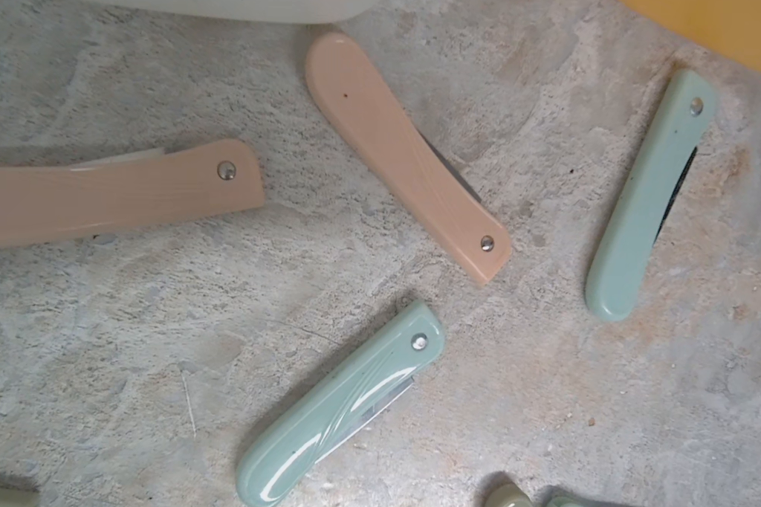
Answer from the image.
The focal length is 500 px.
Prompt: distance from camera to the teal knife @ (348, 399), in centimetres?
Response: 18.7 centimetres

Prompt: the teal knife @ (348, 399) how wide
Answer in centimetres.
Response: 2.4 centimetres

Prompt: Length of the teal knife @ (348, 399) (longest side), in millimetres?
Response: 95 millimetres

